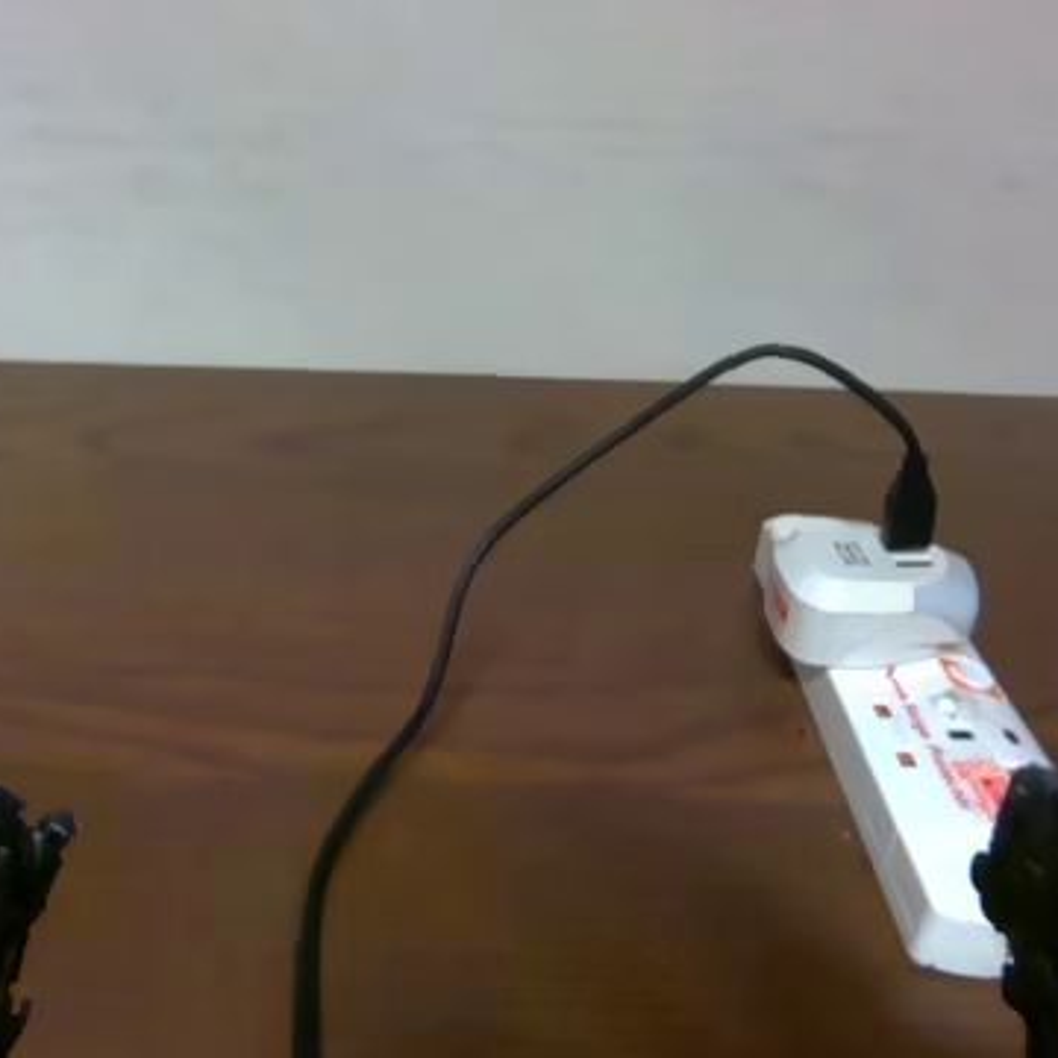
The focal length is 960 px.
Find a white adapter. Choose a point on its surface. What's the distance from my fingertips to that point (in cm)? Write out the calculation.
Where the fingertips would meet: at (485, 874), depth ≈ 9.5 cm
White adapter: at (871, 612), depth ≈ 32.9 cm
Ahead = object depth − fingertip depth = 32.9 − 9.5 = 23.4 cm
Right of the fingertips ≈ 13.3 cm
Down from the fingertips ≈ -0.4 cm
Straight-line distance = √(ahead² + right² + down²) = √(23.4² + 13.3² + (-0.4)²) = 26.9 cm
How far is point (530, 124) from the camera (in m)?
0.548
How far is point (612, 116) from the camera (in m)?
0.543
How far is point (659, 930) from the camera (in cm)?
27.9
